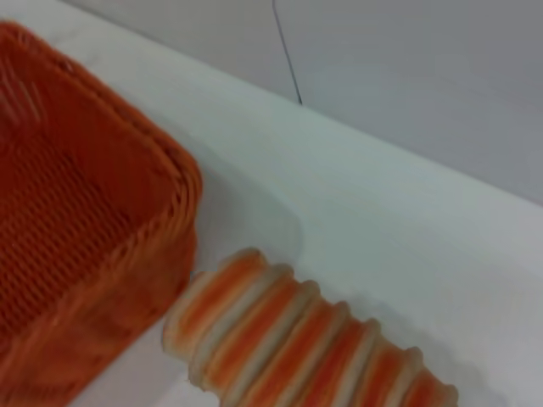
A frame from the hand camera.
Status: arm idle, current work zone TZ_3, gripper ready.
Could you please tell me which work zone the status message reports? The status message reports work zone TZ_3.
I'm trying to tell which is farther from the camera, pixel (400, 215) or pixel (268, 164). Pixel (268, 164)
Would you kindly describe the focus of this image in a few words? Soft and somewhat blurry
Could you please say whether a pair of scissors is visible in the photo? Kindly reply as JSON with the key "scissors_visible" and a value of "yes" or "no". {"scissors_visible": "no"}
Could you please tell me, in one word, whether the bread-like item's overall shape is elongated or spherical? Elongated
